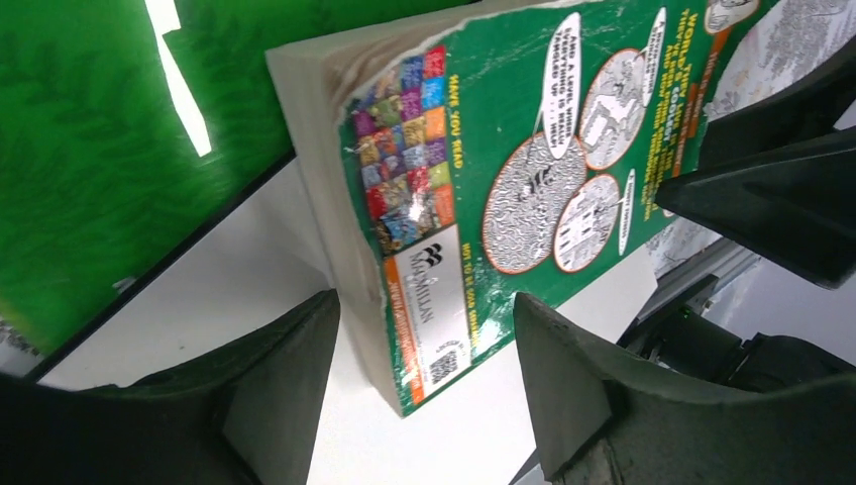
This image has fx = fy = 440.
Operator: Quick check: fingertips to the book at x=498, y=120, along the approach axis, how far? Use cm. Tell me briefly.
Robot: 2.9 centimeters more.
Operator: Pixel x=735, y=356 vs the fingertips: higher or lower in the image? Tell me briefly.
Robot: Pixel x=735, y=356 is lower in the image.
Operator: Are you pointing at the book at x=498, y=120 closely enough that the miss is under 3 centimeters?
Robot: No.
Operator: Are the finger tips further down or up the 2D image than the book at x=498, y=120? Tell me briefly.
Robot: The finger tips are further down in the 2D image.
